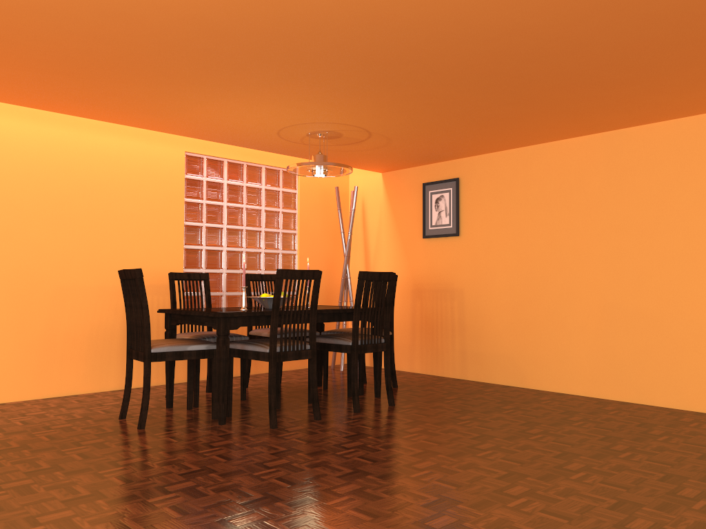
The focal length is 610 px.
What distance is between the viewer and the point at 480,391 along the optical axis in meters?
4.16

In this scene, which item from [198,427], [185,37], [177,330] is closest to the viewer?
[185,37]

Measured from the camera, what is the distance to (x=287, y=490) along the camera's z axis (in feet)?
7.02

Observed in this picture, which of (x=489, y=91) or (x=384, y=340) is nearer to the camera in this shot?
(x=489, y=91)

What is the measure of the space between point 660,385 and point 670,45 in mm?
2051

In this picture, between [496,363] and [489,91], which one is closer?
[489,91]

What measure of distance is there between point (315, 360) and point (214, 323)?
1.88 feet

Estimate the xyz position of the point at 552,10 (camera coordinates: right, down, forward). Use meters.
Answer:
(0.72, -0.92, 2.21)

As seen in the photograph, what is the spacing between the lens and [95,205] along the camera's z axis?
410 centimetres

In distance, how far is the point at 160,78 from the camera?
2.95 meters

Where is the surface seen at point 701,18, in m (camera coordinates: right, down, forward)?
(1.29, -0.92, 2.27)

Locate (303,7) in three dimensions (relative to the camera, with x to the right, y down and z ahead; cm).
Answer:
(-18, -92, 220)

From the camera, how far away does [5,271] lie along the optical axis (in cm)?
372

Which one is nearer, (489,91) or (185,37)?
(185,37)

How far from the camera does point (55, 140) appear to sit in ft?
12.9

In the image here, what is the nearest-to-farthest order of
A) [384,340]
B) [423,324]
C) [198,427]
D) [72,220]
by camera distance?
1. [198,427]
2. [384,340]
3. [72,220]
4. [423,324]

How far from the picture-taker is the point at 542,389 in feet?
13.8

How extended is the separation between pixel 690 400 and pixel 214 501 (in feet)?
9.31

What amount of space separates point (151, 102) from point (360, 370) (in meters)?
2.06

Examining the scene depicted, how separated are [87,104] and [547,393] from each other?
11.0ft

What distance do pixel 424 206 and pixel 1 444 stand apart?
338 cm

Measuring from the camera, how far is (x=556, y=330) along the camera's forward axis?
4148 mm

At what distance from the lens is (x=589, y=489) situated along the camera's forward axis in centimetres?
215
